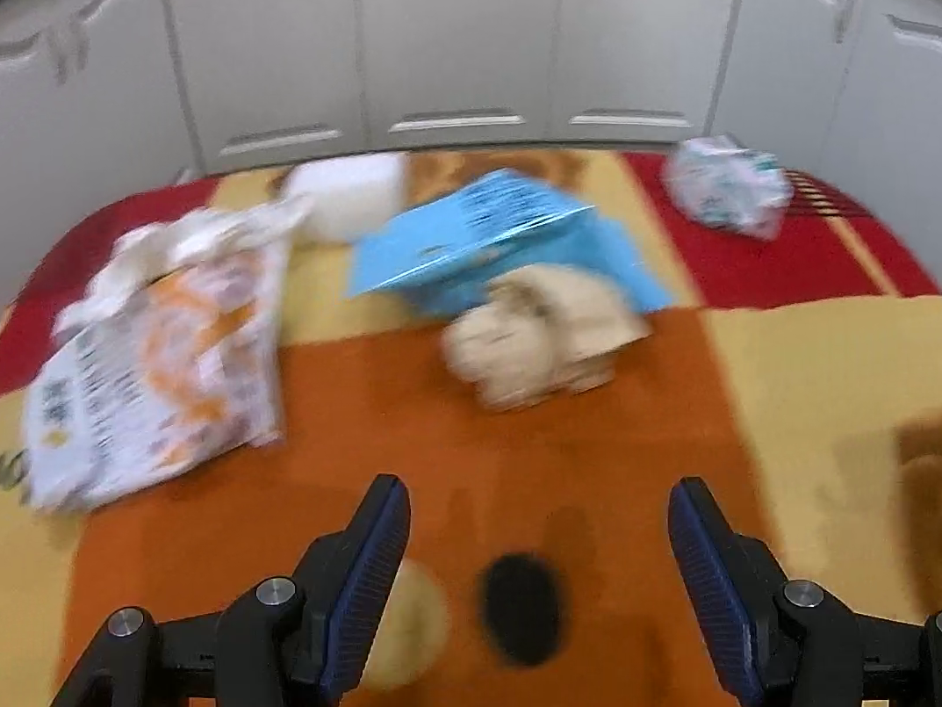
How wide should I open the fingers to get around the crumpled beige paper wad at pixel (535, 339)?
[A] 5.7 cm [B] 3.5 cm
A

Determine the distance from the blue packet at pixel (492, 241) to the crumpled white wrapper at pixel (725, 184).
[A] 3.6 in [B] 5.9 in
B

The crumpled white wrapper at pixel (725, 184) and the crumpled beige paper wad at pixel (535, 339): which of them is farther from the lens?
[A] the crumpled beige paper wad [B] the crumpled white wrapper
B

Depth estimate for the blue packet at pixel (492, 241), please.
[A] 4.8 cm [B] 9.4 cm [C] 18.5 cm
C

